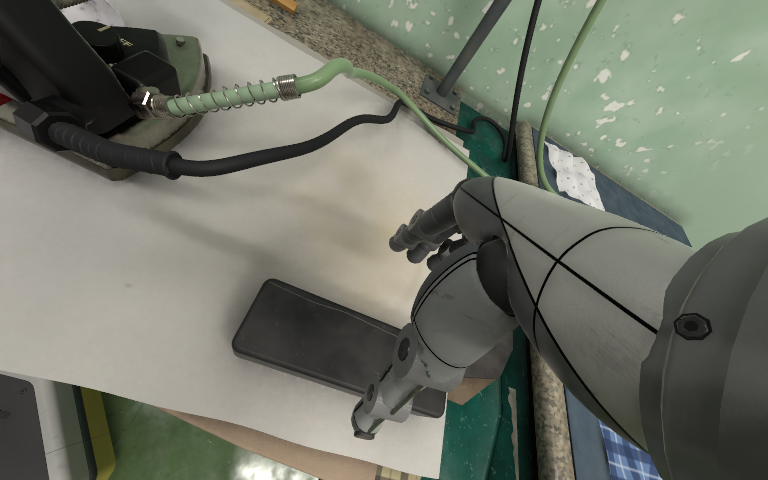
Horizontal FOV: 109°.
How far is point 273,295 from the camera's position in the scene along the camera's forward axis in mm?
217

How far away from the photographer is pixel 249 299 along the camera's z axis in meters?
0.245

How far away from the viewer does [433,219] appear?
0.160 metres

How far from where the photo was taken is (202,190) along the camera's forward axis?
0.271m

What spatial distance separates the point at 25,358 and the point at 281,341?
0.513ft

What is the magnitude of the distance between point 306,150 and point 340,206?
11.2cm

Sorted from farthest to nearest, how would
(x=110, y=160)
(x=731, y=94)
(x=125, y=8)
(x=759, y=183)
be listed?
(x=759, y=183) > (x=731, y=94) > (x=125, y=8) > (x=110, y=160)

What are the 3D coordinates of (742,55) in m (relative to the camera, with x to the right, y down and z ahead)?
(0.658, -0.339, 0.503)

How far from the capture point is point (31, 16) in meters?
0.155

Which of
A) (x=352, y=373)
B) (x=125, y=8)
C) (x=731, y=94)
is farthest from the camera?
(x=731, y=94)

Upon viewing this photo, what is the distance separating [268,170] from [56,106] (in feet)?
0.521

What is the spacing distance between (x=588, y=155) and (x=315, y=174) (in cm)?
74.4

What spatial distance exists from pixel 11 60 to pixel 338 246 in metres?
0.251

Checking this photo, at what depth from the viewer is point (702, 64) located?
1.725ft

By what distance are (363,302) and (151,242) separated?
19.6 centimetres

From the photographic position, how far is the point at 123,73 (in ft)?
0.694

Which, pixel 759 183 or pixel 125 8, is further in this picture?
pixel 759 183

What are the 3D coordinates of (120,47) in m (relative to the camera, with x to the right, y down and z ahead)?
(-0.218, -0.159, 0.227)

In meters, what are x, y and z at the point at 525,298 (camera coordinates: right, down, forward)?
(0.035, 0.014, 0.067)

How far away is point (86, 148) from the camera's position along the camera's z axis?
0.527 ft

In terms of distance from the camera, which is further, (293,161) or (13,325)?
(293,161)

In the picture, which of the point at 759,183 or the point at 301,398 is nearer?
the point at 301,398

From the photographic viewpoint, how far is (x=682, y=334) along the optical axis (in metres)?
0.040
